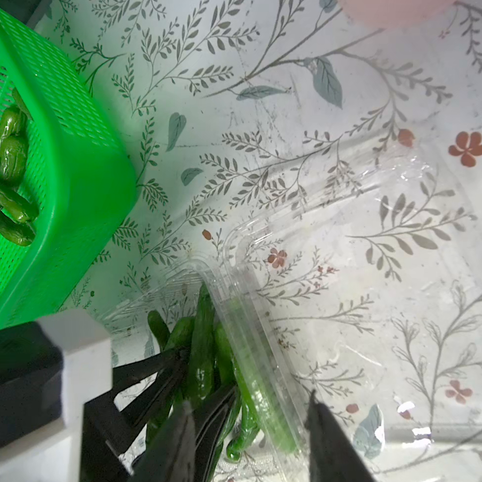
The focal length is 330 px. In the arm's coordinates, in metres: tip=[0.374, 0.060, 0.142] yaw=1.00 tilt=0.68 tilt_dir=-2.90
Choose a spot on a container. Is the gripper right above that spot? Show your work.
Container: at (396, 358)
Spot straight below the gripper: (363, 314)
Error right in the image ≈ 0.018 m
Error up in the image ≈ -0.023 m
Image right, in the arm's axes = (cos(yaw), sin(yaw)) = (cos(1.00), sin(1.00)) = (0.540, 0.841)
Image up, in the arm's axes = (-sin(yaw), cos(yaw)) = (-0.841, 0.540)
Move = error right · image right + error up · image up = 0.018 · (0.540, 0.841) + (-0.023) · (-0.841, 0.540) = (0.029, 0.003) m
Target = tip + move = (0.374, 0.060) + (0.029, 0.003) = (0.403, 0.063) m
Distance to move = √(0.029² + 0.003²) = 0.029 m
Lined up (within 0.02 m)? 0.029 ≥ 0.02, so no
